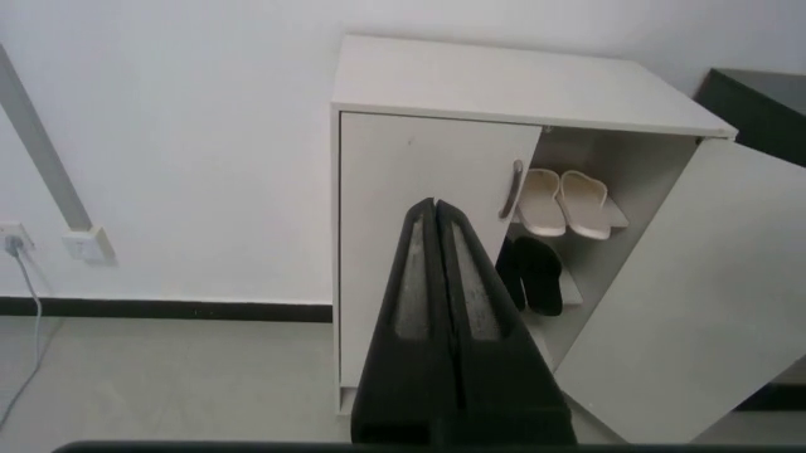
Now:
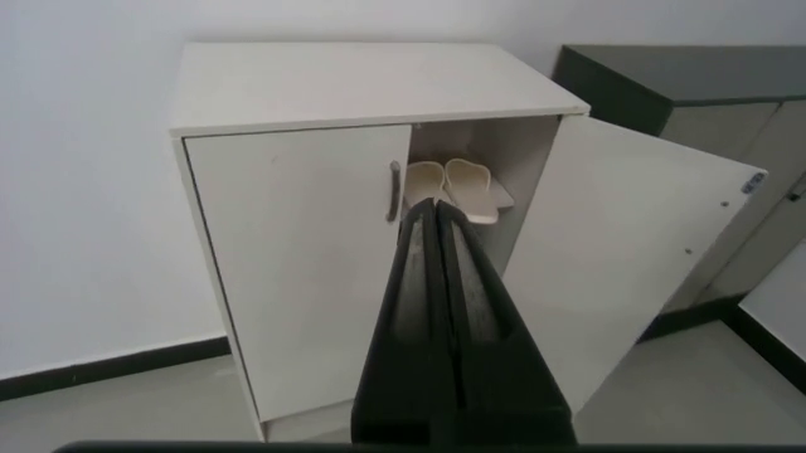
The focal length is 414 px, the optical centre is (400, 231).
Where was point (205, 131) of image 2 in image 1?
[362, 108]
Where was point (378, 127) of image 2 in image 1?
[510, 125]
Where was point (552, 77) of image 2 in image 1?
[695, 99]
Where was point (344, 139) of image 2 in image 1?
[477, 132]
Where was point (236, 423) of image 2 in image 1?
[315, 385]
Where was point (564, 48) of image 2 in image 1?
[713, 72]
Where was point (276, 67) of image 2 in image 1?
[421, 62]
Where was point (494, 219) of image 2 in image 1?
[605, 235]
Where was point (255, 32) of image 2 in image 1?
[403, 29]
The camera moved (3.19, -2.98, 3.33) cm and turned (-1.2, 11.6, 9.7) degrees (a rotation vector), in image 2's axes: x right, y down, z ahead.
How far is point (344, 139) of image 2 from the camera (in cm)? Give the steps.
Match in image 1: (477, 132)
Lens distortion: small
With the camera's turn undone = (477, 132) rotated by (1.2, -11.6, -9.7) degrees = (375, 120)
Disparity in x = 375 − 344 = 31 px
Pixels from centre = 375 − 400 = -25 px
Depth = (focal length × move right − pixels from centre × move ahead) ÷ disparity = (414 × 3.19 − (-25) × 3.33) ÷ 31 = (1320.66 − (-83.25)) ÷ 31 = 1403.91 ÷ 31 = 45.3 cm
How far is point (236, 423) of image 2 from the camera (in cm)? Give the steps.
Match in image 1: (315, 385)
Lens distortion: small
With the camera's turn undone = (315, 385) rotated by (1.2, -11.6, -9.7) degrees = (253, 404)
Disparity in y = 404 − 423 = -19 px
Pixels from centre = 404 − 231 = 173 px
Depth = (focal length × move down − pixels from centre × move ahead) ÷ disparity = (414 × (-2.98) − 173 × 3.33) ÷ (-19) = (-1233.72 − 576.09) ÷ (-19) = -1809.81 ÷ (-19) = 95.3 cm
